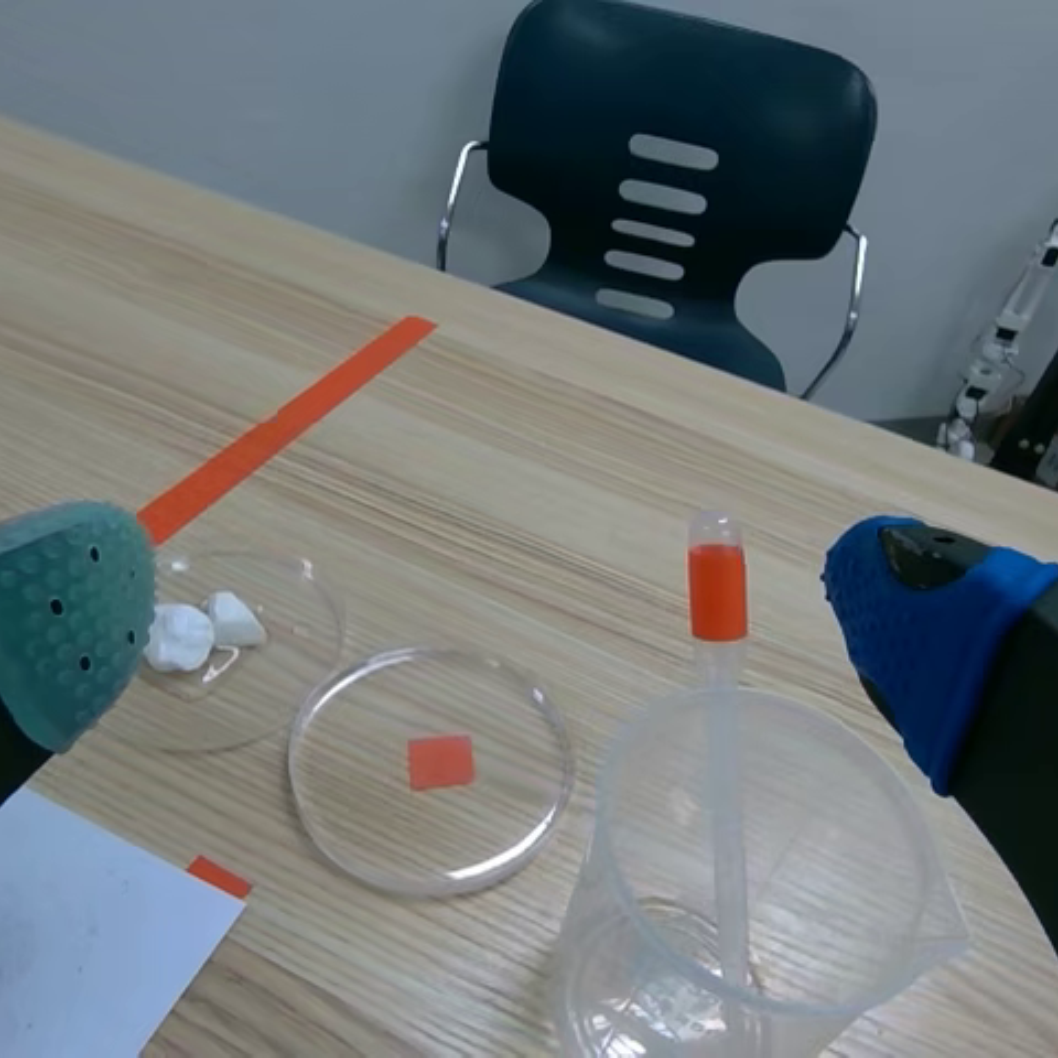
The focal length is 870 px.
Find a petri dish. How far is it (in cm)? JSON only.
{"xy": [433, 763], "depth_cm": 28.5}
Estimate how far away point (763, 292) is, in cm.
141.5
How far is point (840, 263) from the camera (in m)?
1.44
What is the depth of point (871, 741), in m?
0.33
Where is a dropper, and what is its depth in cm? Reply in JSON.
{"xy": [719, 739], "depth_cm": 20.7}
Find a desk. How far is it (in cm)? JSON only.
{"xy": [519, 441], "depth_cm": 43.1}
